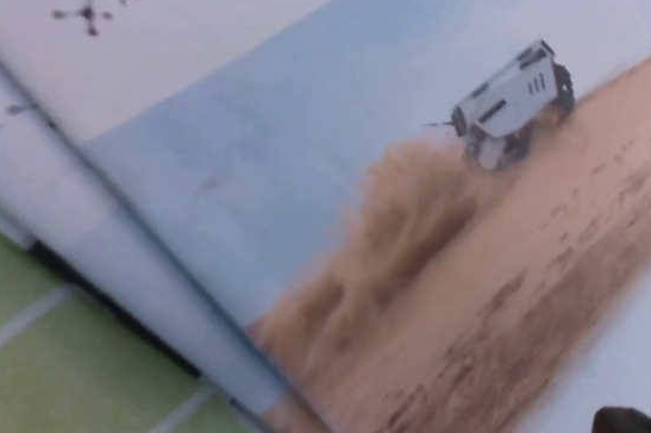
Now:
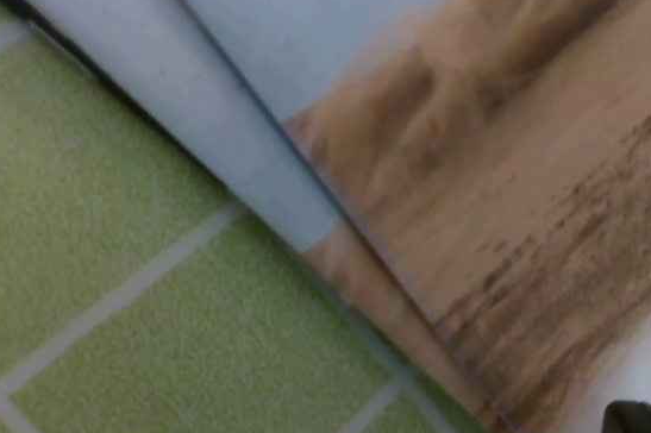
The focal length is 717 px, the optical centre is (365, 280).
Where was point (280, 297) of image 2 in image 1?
out of view
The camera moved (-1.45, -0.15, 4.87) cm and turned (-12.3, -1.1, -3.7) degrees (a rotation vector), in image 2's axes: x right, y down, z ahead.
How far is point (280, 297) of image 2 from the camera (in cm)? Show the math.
In image 1: out of view, so can't triangulate
Depth by eye ≈ 11.5 cm
